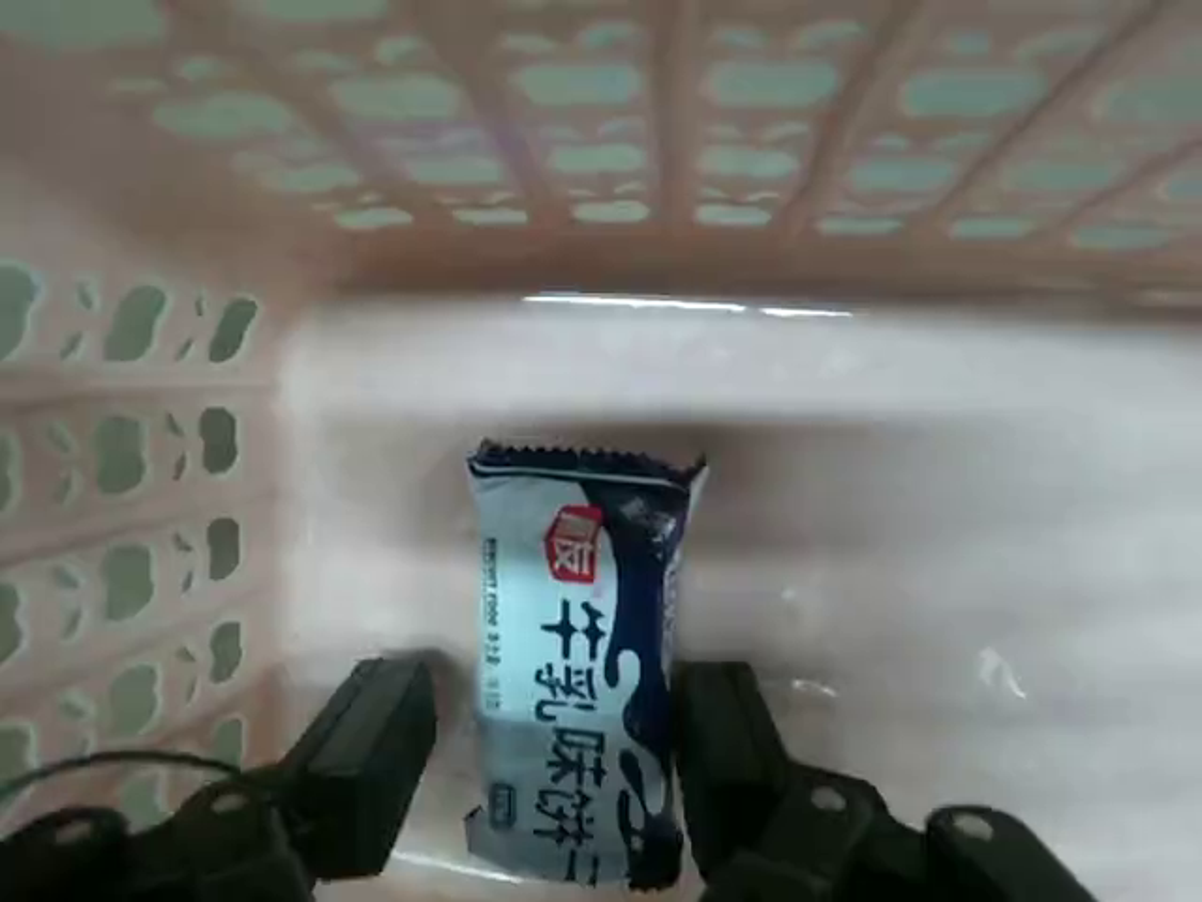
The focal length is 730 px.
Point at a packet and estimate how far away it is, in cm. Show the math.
Location: (583, 527)
Edges: (480, 659), (669, 672)
Span in the image = sqrt((669 - 480)**2 + (672 - 659)**2) = 189 px
Real span ~ 3.8 cm
Depth = focal length * real span / span in the image = 730 * 3.8 / 189 = 14.7 cm
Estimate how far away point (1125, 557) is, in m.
0.153
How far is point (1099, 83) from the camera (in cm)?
7.6
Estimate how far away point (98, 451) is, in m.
0.117
